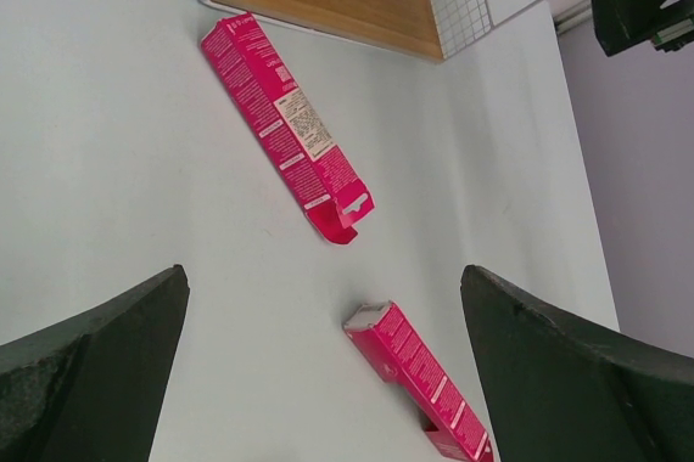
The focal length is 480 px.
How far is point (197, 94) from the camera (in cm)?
35.7
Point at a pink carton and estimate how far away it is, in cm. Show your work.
Position in the image: (330, 193)
Endpoints: (263, 145), (314, 111)
Size in pixels = √((314 - 263)² + (145 - 111)²) = 61 px
True size ≈ 4.8 cm
Distance = focal length × true size / size in pixels = 480 × 4.8 / 61 = 37.8 cm
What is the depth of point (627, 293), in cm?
76.4
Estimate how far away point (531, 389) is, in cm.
9.8
